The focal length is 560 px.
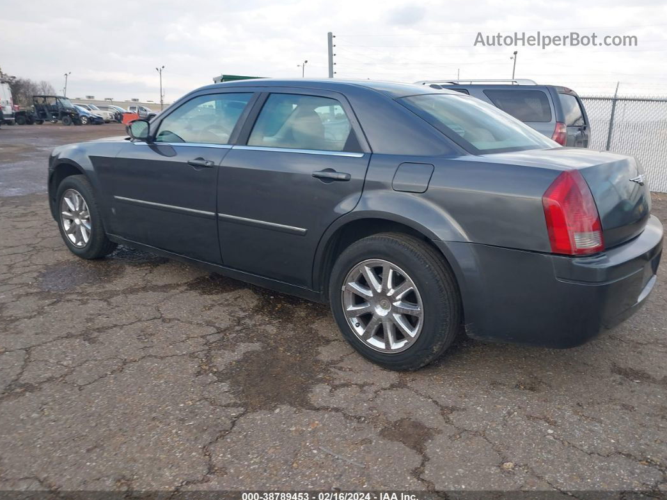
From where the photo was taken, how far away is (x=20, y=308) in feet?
12.6

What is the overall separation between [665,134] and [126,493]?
11434 millimetres

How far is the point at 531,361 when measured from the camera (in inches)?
125

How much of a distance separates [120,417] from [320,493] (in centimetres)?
105

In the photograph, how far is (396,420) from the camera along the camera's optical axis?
2582 millimetres

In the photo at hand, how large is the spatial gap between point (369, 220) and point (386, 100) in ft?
2.25

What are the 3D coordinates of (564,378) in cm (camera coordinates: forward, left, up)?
(299, -124, -69)

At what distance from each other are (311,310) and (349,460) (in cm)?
172

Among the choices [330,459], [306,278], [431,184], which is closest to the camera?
[330,459]

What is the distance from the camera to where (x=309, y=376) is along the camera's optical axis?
2990 mm

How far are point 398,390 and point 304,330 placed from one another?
0.93m

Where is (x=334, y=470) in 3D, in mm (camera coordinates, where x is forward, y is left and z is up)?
(2229, -5, -877)

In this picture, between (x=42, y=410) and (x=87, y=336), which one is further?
(x=87, y=336)

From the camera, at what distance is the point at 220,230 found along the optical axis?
3672mm

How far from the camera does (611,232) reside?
2613 mm

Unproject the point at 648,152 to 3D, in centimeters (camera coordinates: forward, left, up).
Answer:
(1083, -611, 188)

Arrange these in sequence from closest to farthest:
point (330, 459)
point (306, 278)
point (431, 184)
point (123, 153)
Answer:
point (330, 459) < point (431, 184) < point (306, 278) < point (123, 153)

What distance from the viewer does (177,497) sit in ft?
6.83

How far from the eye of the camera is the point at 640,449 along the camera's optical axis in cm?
237

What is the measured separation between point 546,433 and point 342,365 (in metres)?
1.12

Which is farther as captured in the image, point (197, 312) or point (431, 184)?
point (197, 312)

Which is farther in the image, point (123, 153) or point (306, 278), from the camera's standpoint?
point (123, 153)

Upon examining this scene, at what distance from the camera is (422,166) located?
2843 millimetres
